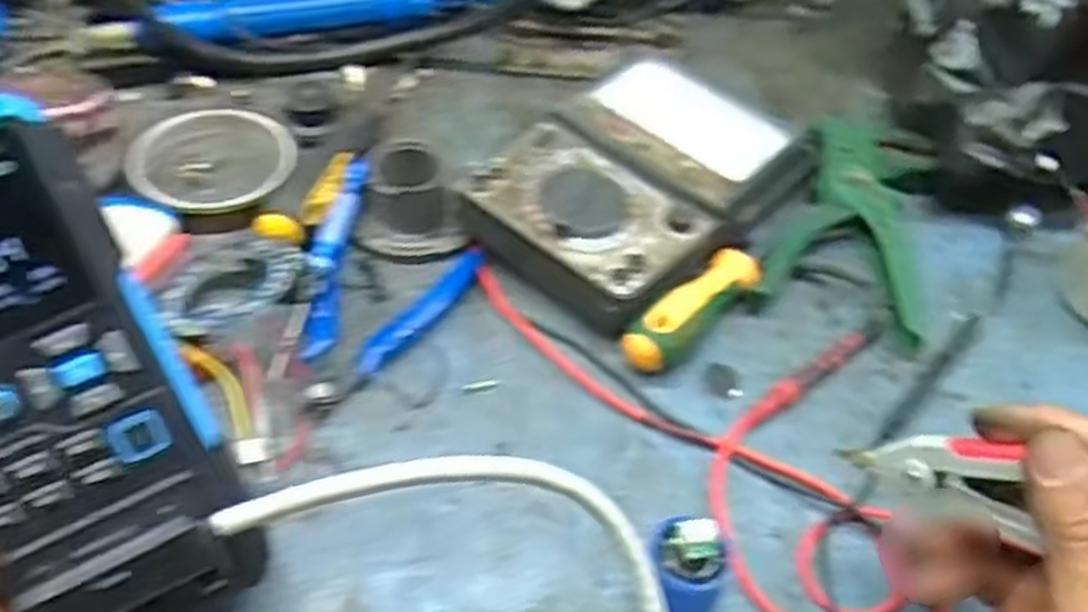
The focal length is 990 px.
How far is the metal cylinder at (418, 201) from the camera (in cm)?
50.6
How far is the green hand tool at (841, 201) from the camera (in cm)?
53.7
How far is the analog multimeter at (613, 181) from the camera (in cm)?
52.9
